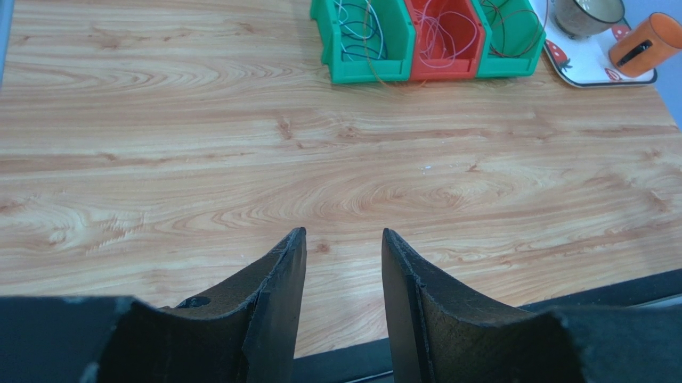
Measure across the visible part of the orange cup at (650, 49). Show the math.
Real size: about 7.9 cm
Edge pixels: (634, 29), (661, 62)
Size in pixels = sqrt((661 - 634)^2 + (62 - 29)^2) = 43 px
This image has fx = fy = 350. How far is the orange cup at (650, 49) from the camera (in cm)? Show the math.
Depth = focal length * real size / size in pixels = 350 * 7.9 / 43 = 64.3 cm
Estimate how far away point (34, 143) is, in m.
0.388
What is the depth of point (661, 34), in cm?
64.3
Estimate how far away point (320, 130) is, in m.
0.483
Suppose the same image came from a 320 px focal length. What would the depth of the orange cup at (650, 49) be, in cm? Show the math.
Depth = focal length * real size / size in pixels = 320 * 7.9 / 43 = 58.8 cm
